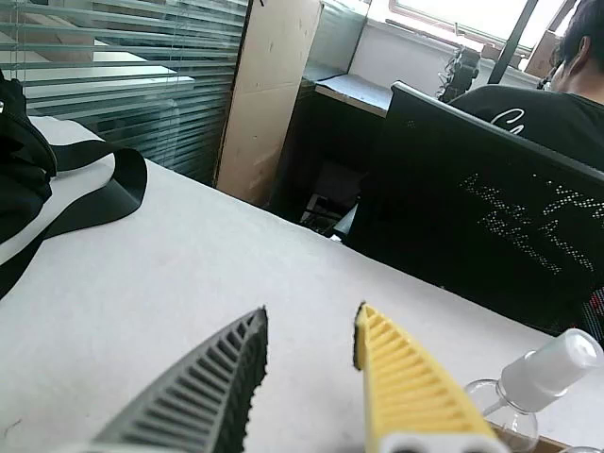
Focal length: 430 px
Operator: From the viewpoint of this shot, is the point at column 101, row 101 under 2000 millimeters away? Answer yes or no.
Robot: Yes.
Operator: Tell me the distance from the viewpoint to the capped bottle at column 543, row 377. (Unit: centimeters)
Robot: 19.1 centimeters.
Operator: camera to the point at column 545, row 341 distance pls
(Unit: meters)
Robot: 0.485 meters.
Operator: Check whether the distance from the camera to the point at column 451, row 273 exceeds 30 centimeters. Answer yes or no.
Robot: Yes.
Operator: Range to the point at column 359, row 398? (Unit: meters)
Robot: 0.335 meters.
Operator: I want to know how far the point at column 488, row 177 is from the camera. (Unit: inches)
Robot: 21.4 inches.
